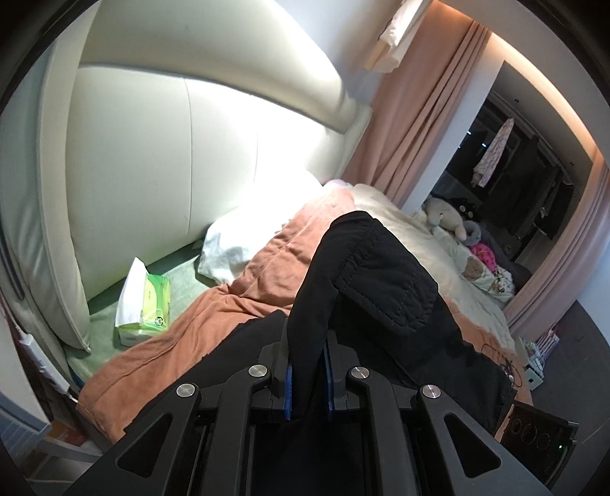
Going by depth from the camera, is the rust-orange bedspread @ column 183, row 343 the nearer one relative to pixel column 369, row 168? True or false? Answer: true
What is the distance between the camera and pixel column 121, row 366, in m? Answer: 0.230 m
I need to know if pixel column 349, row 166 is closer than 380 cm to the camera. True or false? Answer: true
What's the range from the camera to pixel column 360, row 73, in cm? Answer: 98.1 cm
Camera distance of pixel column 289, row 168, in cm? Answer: 76.2 cm
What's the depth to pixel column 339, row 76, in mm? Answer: 752 mm
